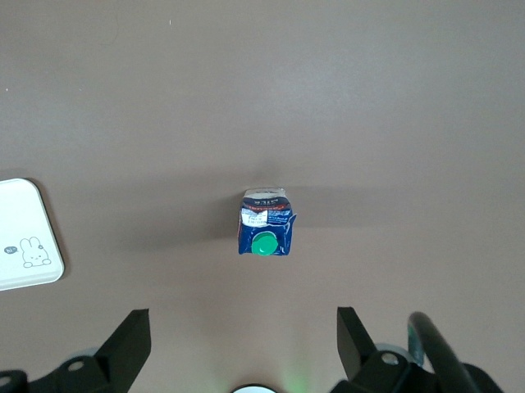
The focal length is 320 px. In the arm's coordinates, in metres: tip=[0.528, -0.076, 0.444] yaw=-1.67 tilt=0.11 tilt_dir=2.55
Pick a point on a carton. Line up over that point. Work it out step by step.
Carton: pixel (266, 223)
Going straight down, the gripper lands at: (268, 179)
Gap right in the picture ≈ 0.002 m
Gap up in the picture ≈ -0.026 m
Picture right, in the arm's axes = (cos(yaw), sin(yaw)) = (cos(-1.67), sin(-1.67)) = (-0.099, -0.995)
Picture up, in the arm's axes = (-sin(yaw), cos(yaw)) = (0.995, -0.099)
Move = gap right × picture right + gap up × picture up = 0.002 × (-0.099, -0.995) + (-0.026) × (0.995, -0.099) = (-0.026, 0.001) m
Goal = tip + move = (0.528, -0.076) + (-0.026, 0.001) = (0.502, -0.075) m
Distance to move = √((-0.026)² + 0.001²) = 0.026 m
Lined up before the move (within 0.02 m)? 0.026 ≥ 0.02, so no
